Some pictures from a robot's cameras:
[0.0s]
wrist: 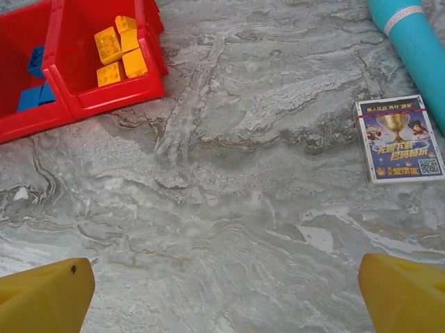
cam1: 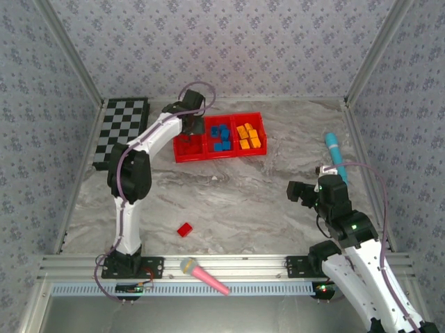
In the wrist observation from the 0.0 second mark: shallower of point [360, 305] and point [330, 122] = point [360, 305]
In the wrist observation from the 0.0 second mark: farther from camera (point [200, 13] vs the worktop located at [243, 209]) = point [200, 13]
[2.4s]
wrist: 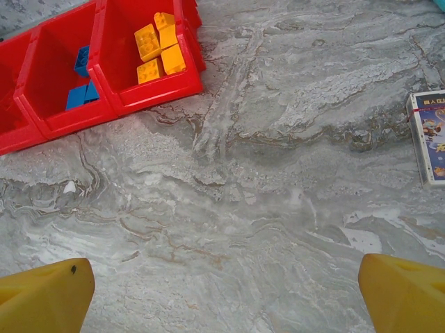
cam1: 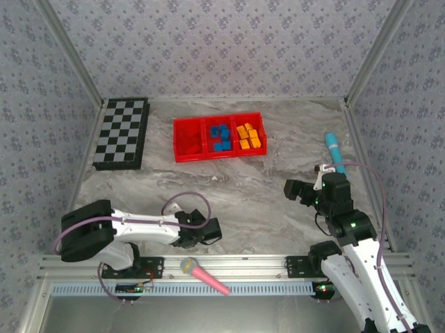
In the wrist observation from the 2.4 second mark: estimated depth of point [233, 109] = 33 centimetres
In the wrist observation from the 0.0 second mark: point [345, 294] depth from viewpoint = 23 centimetres
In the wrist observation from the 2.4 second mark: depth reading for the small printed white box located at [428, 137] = 23 centimetres
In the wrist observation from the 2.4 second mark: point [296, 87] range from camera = 31 centimetres
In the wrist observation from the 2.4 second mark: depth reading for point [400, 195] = 24 centimetres
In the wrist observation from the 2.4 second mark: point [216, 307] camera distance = 25 centimetres
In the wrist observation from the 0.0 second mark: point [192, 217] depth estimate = 29 centimetres
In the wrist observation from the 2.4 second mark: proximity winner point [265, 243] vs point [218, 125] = point [265, 243]
